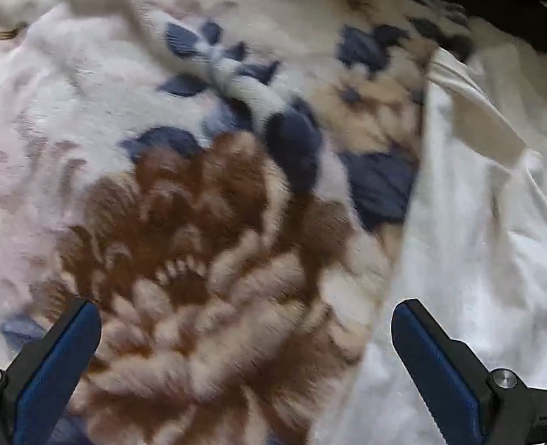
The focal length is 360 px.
The spot at pixel (19, 127) is how far from the floral blanket seen at (16, 150)? Answer: About 16 millimetres
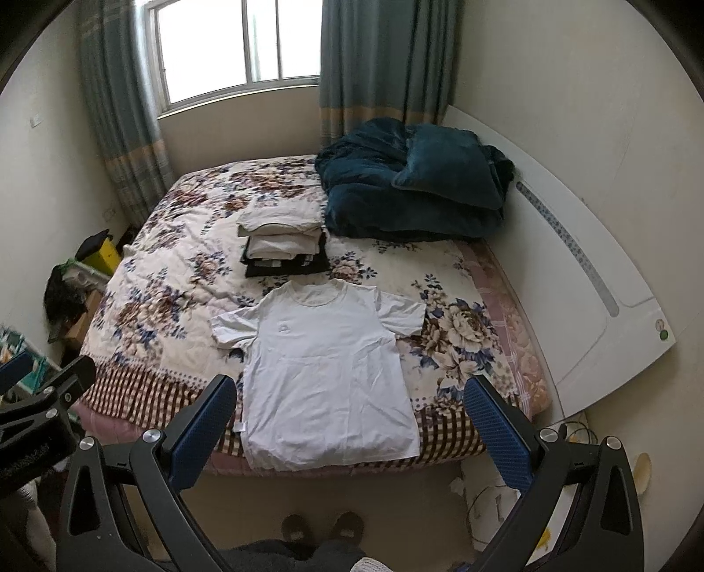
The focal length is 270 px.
The dark teal blanket seen at (414, 189) is how far from the white headboard panel seen at (585, 282)? Answer: About 708 millimetres
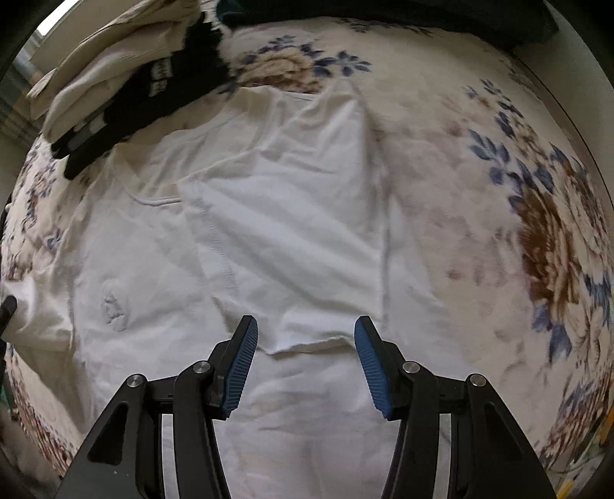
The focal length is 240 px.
The small white shirt seen at (277, 229) is how far from the spot at pixel (264, 164)? Answer: About 67 millimetres
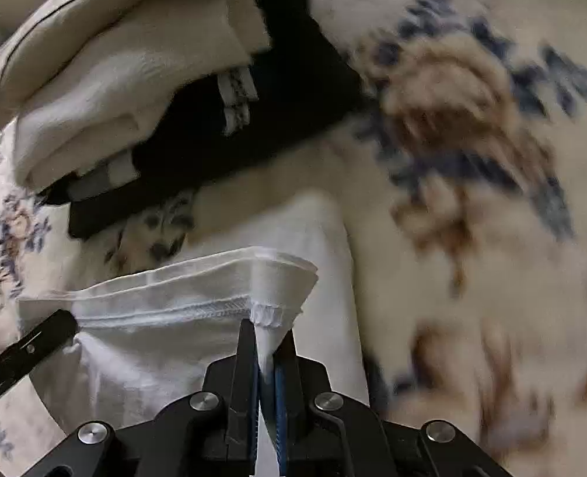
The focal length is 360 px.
The spot at pixel (482, 139) is how far from the spot at pixel (520, 460)? Answer: About 200 millimetres
